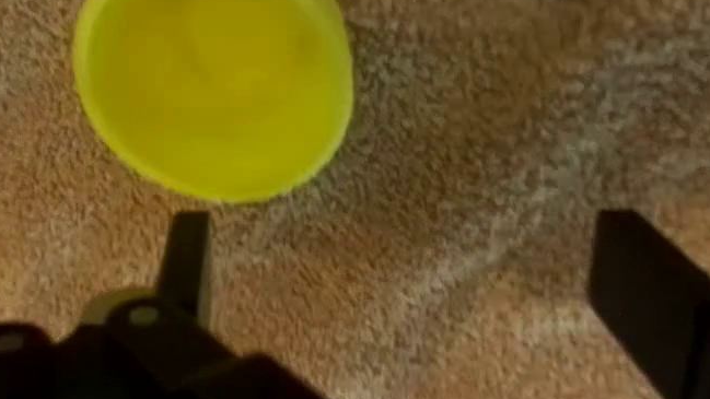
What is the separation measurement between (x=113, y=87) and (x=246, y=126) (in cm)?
3.3

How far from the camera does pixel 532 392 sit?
0.847 ft

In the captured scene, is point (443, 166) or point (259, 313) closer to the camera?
point (443, 166)

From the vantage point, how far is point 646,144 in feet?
0.672

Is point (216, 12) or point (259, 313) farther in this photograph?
point (259, 313)

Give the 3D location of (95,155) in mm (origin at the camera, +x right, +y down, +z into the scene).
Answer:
(-73, -12, 218)

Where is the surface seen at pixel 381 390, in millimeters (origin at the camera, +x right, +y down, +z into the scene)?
(8, 61, 264)

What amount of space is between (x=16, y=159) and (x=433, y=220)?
0.389ft

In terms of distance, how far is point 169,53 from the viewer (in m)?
0.187

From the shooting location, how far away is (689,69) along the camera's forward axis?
0.630ft

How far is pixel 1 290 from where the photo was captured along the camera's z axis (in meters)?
0.247

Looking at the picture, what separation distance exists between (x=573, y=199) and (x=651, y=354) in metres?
0.073

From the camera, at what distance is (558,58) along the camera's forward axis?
19.2cm

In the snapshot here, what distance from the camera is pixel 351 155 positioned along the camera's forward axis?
0.697 ft

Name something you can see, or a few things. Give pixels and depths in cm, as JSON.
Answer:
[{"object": "yellow cup", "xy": [213, 68], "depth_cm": 19.2}]

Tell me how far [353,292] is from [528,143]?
69mm

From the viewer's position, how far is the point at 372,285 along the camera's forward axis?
0.237m
